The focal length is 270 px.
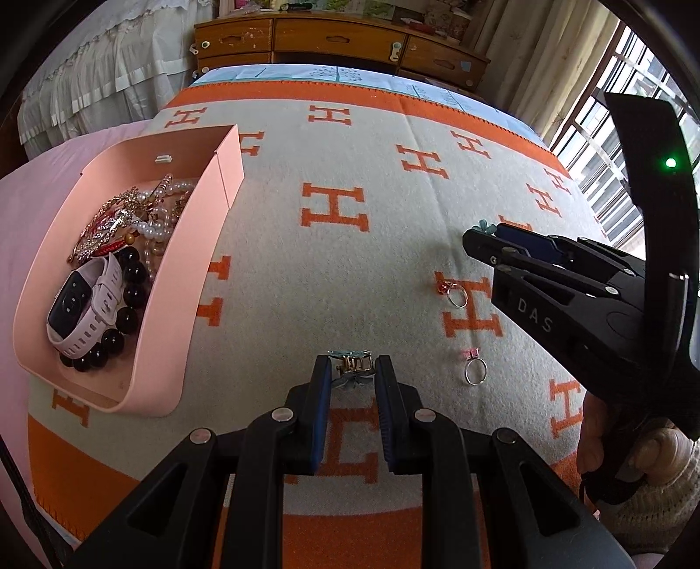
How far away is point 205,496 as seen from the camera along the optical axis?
0.048 metres

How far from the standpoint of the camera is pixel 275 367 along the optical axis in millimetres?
130

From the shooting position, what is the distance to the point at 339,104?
0.262 metres

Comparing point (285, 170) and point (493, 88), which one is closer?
point (285, 170)

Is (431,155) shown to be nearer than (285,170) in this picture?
No

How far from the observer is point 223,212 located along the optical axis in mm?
159

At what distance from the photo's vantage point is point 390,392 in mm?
94

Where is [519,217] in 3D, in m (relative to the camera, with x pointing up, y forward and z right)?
(0.079, 0.222, 0.170)

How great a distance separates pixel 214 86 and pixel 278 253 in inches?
13.60

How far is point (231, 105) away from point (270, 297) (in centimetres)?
26.7

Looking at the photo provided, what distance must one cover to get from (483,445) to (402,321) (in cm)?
9.3

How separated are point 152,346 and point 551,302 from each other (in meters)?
0.155

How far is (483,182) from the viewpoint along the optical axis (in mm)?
235

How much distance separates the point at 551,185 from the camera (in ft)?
0.929

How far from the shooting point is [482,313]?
6.44 inches

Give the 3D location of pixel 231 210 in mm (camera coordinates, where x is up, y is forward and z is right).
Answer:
(60, 169, -82)

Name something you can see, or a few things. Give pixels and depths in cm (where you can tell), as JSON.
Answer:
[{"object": "pink open box", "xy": [175, 307], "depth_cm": 11.0}, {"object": "pale blue flower", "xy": [350, 366], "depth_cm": 12.4}, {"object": "white-strapped watch", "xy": [89, 310]}]

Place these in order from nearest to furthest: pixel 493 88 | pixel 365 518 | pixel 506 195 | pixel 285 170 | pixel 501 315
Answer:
1. pixel 365 518
2. pixel 501 315
3. pixel 285 170
4. pixel 506 195
5. pixel 493 88
